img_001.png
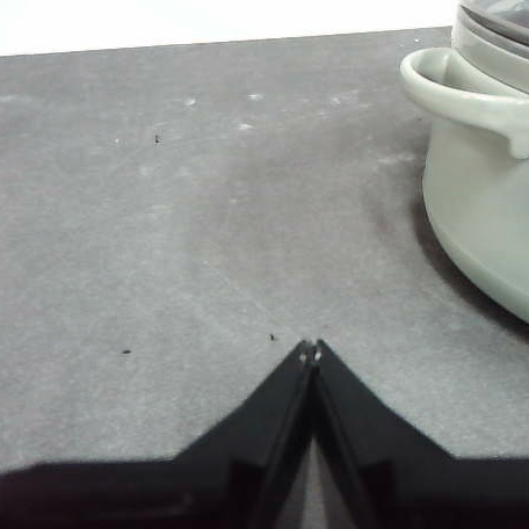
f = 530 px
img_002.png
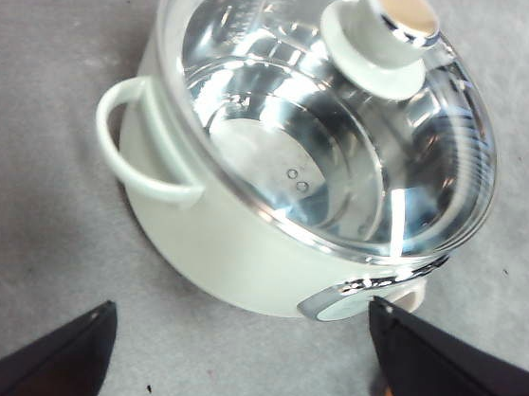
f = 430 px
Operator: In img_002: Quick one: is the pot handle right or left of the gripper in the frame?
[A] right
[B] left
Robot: [B] left
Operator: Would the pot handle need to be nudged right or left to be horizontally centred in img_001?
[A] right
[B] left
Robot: [B] left
